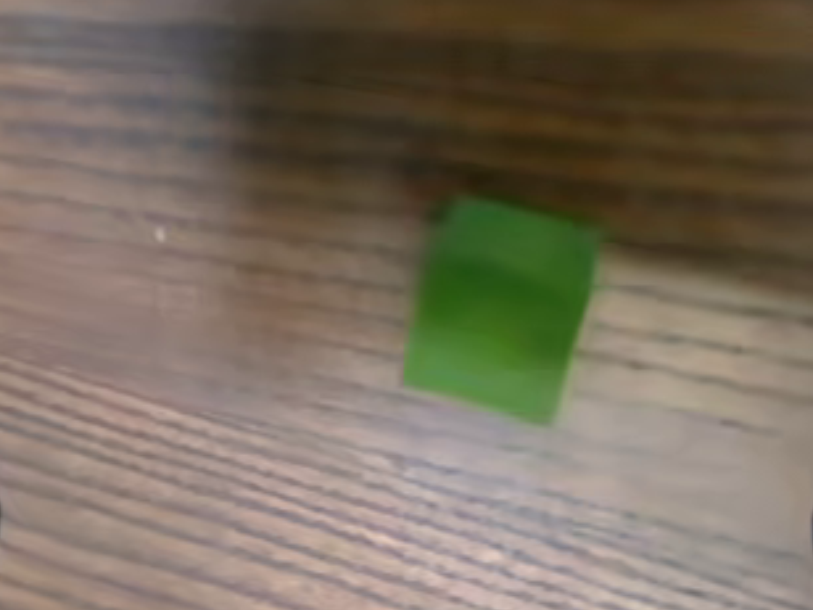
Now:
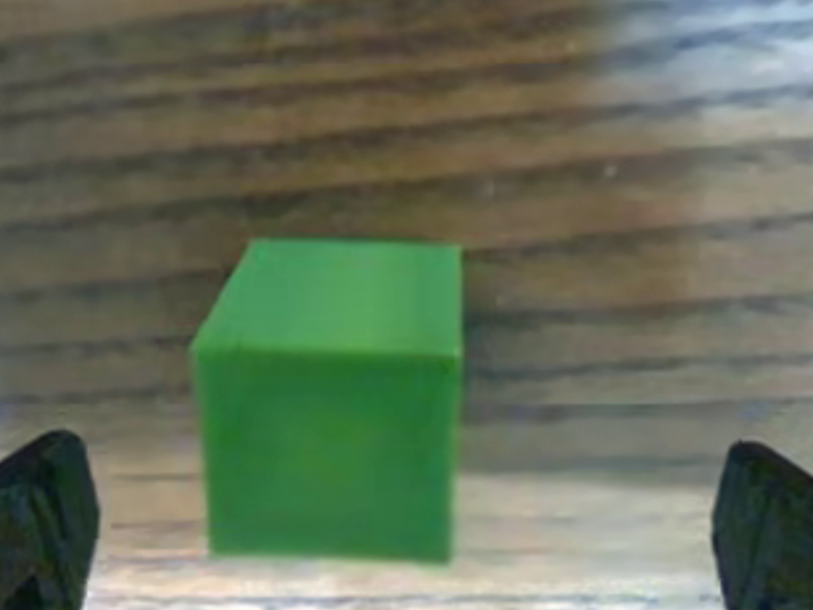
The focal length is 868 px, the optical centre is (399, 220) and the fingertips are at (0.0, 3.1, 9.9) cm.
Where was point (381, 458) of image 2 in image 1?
[524, 346]
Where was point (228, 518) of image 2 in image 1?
[414, 364]
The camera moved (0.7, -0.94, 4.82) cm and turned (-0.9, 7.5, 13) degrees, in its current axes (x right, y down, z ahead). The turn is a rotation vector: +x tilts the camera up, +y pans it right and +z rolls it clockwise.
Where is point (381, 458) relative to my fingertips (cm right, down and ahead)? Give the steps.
Same point in image 1: (524, 346)
Lens distortion: small
Without the rotation = (524, 346) rotated by (0.9, -7.5, -13) degrees = (434, 313)
Shift in y = 313 − 458 = -145 px
Pixels from centre = 313 − 220 = 93 px
Depth = (focal length × move down − pixels from centre × move ahead) ÷ shift = (868 × (-0.94) − 93 × 4.82) ÷ (-145) = (-815.92 − 448.26) ÷ (-145) = -1264.18 ÷ (-145) = 8.7 cm
Right of the camera = (x − centre x) × depth ÷ focal length = (381 − 399) × 8.7 ÷ 868 = -0.2 cm
Down from the camera = (y − centre y) × depth ÷ focal length = (458 − 220) × 8.7 ÷ 868 = 2.4 cm
From the fingertips = (right, down, depth) − fingertips = (-0.2, 2.4, 8.7) − (0.0, 3.1, 9.9) = (-0.2, -0.7, -1.2) cm
Would closing now pinch that exact spot? maybe
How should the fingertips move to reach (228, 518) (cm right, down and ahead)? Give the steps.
Same point in image 1: (414, 364)
Lens distortion: small
Without the rotation = (414, 364) rotated by (0.9, -7.5, -13) degrees = (332, 356)
Shift in y = 356 − 518 = -162 px
Pixels from centre = 356 − 220 = 136 px
Depth = (focal length × move down − pixels from centre × move ahead) ÷ shift = (868 × (-0.94) − 136 × 4.82) ÷ (-162) = (-815.92 − 655.52) ÷ (-162) = -1471.44 ÷ (-162) = 9.1 cm
Right of the camera = (x − centre x) × depth ÷ focal length = (228 − 399) × 9.1 ÷ 868 = -1.8 cm
Down from the camera = (y − centre y) × depth ÷ focal length = (518 − 220) × 9.1 ÷ 868 = 3.1 cm
From the fingertips = (right, down, depth) − fingertips = (-1.8, 3.1, 9.1) − (0.0, 3.1, 9.9) = (-1.8, 0.0, -0.8) cm
Would closing now pinch that exact spot? yes
